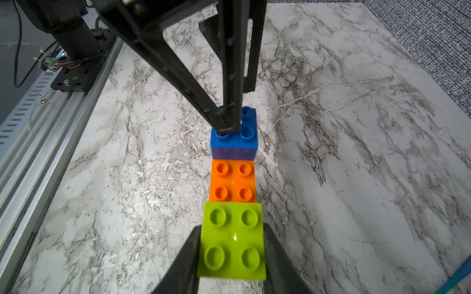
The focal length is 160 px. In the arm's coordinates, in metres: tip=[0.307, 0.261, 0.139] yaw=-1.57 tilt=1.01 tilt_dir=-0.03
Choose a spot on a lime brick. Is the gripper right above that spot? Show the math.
Lime brick: at (232, 244)
Spot straight below the gripper: (230, 236)
Error right in the picture: about 0.000 m
Error up in the picture: about -0.004 m
Picture right, in the arm's axes = (cos(yaw), sin(yaw)) = (cos(-1.57), sin(-1.57)) = (0.001, -1.000)
Picture up, in the arm's axes = (-sin(yaw), cos(yaw)) = (1.000, 0.001)
Move = error right * picture right + error up * picture up = 0.000 * (0.001, -1.000) + (-0.004) * (1.000, 0.001) = (-0.004, 0.000) m
Target = tip + move = (0.307, 0.261) + (-0.004, 0.000) = (0.303, 0.261) m
Length of the move = sqrt((-0.004)^2 + 0.000^2) = 0.004 m
Lined up (within 0.02 m)? 0.004 < 0.02, so yes
